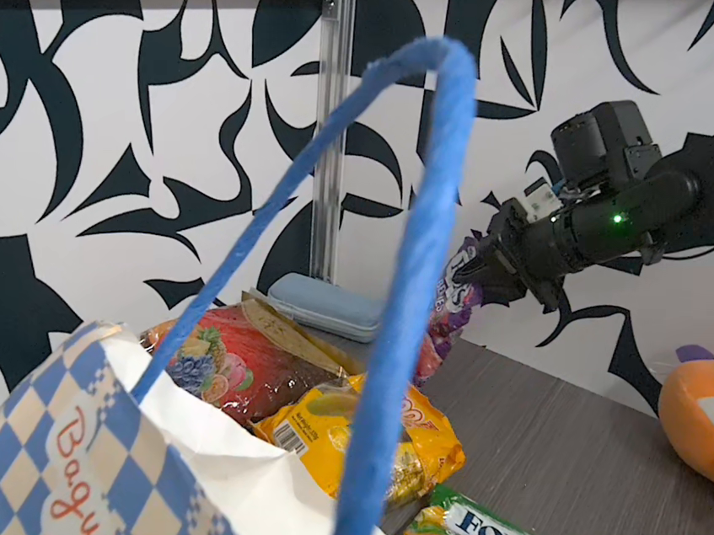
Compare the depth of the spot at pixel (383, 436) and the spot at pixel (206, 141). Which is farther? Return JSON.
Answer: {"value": "spot at pixel (206, 141)"}
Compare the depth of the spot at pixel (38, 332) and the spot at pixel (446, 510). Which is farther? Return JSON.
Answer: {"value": "spot at pixel (38, 332)"}
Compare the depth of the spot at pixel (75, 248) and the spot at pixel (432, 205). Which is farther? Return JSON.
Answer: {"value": "spot at pixel (75, 248)"}
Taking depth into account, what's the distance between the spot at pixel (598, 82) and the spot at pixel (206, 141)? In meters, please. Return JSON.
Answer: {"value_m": 0.475}
